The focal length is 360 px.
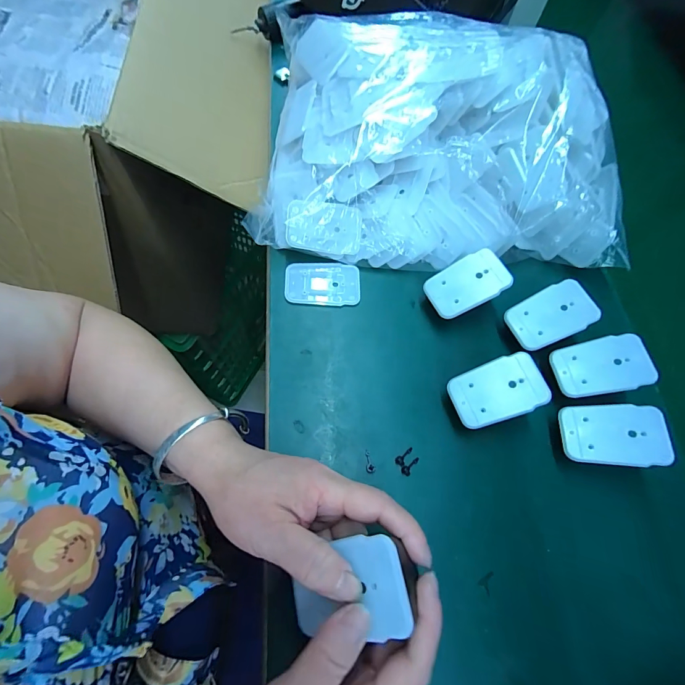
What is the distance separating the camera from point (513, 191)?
334 mm

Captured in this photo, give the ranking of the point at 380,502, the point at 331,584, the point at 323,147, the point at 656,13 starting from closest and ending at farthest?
1. the point at 331,584
2. the point at 380,502
3. the point at 323,147
4. the point at 656,13

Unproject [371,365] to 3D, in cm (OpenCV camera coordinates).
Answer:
(2.6, 2.0, 31.7)

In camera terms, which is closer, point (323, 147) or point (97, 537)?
point (97, 537)

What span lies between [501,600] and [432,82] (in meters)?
0.42

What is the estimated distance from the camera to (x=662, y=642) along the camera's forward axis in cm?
24.8

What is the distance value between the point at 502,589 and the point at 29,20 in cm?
89.9

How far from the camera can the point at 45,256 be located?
0.34m

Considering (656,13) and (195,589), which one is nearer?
(195,589)

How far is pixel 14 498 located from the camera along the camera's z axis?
6.84 inches

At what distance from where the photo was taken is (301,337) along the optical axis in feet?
1.06

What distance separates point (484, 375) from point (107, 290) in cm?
36.9

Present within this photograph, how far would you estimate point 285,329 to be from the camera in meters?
0.33

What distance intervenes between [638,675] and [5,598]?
370 mm

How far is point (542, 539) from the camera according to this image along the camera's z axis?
27.3cm

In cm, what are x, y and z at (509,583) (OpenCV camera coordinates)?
(12.0, 17.4, 25.9)

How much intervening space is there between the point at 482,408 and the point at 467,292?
4.00 inches

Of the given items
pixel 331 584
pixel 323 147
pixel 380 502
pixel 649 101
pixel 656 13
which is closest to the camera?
pixel 331 584

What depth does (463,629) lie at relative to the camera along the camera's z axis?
9.85 inches

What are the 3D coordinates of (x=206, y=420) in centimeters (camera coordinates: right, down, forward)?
(-9.0, 5.2, 23.9)

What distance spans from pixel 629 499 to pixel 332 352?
266 millimetres

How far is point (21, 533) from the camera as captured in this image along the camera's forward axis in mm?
170

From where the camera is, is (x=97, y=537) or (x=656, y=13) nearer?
(x=97, y=537)
